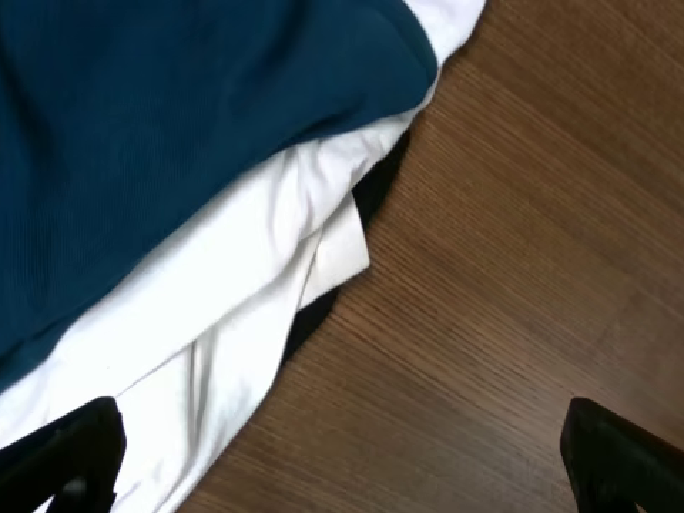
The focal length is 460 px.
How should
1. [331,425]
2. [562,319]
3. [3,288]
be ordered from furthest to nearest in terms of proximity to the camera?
1. [562,319]
2. [331,425]
3. [3,288]

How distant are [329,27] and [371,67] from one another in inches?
0.92

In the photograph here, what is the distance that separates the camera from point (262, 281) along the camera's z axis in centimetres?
17.2

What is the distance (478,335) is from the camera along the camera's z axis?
22.0cm

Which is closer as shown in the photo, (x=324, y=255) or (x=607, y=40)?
(x=324, y=255)

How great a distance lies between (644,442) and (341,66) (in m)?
0.147

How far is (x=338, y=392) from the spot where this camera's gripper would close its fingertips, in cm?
11.6

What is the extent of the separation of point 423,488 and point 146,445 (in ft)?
0.417

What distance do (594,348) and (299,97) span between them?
190 mm

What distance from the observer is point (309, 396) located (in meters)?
0.205

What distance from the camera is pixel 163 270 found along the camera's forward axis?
0.553 feet

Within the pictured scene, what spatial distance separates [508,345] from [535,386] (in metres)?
0.026

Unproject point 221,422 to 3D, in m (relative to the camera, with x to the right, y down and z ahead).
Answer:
(-0.048, 0.067, 0.186)

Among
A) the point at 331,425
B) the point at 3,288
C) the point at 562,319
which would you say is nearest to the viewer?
the point at 3,288

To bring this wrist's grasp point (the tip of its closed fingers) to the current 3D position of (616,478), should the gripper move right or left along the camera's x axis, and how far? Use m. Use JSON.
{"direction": "right", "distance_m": 0.047}

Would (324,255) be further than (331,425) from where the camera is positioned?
No

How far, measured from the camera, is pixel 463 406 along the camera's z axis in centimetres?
22.0

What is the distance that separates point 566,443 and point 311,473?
140mm

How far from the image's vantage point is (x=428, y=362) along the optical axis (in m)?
0.215

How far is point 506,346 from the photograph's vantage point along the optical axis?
223 millimetres

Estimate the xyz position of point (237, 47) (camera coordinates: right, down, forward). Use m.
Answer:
(-0.038, -0.075, 0.166)

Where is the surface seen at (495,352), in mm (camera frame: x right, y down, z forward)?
(74, 46, 222)

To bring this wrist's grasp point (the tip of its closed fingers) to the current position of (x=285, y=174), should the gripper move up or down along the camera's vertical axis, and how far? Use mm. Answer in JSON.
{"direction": "up", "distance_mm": 64}

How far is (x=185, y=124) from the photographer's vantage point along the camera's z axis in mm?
158

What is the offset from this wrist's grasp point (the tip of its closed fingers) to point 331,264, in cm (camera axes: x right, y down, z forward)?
(-0.4, -3.1, 9.1)

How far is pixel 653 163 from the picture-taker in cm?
23.6

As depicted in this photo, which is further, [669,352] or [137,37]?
[669,352]
